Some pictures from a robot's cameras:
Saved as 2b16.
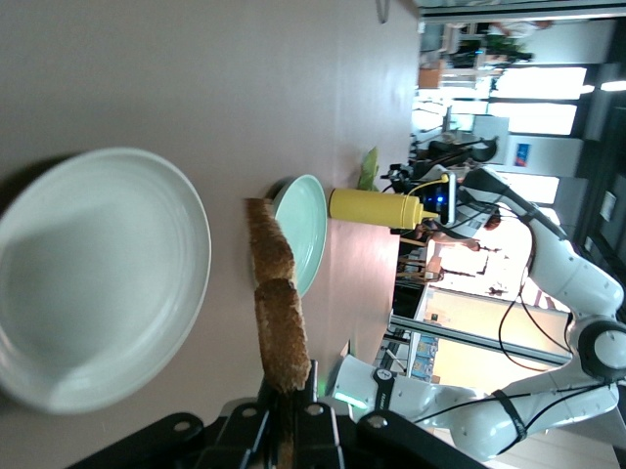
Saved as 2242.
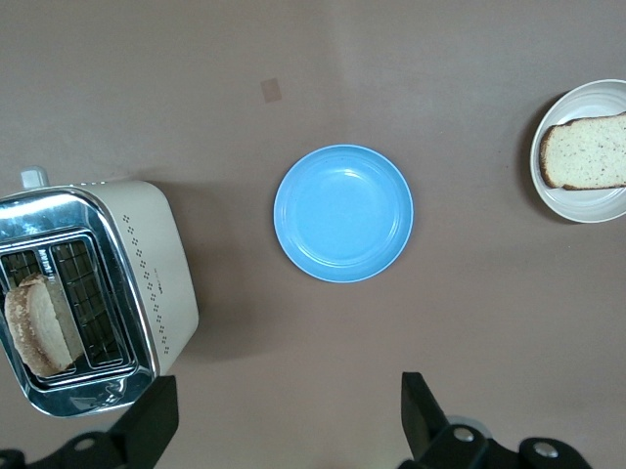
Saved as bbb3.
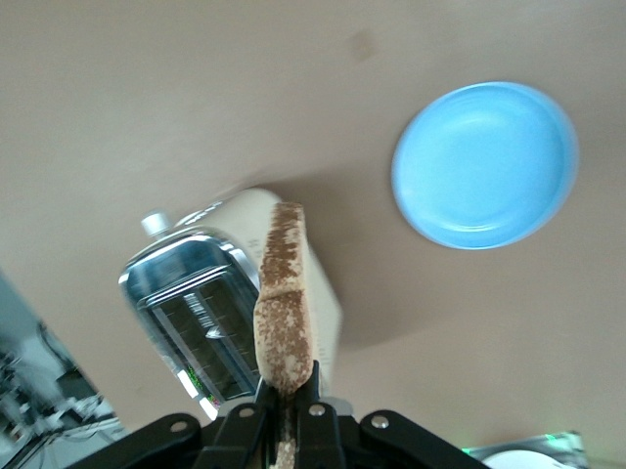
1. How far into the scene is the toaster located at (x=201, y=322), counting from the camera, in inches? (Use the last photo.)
Approximately 15.4 in.
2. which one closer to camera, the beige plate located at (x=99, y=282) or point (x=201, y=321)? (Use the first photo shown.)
The beige plate located at (x=99, y=282) is nearer the lens.
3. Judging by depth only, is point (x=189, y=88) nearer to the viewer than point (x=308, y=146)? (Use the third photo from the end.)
Yes
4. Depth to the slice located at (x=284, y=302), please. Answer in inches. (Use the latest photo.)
Depth: 5.6 in.
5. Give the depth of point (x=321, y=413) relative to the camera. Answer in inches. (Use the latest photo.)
Looks like 4.6 in.
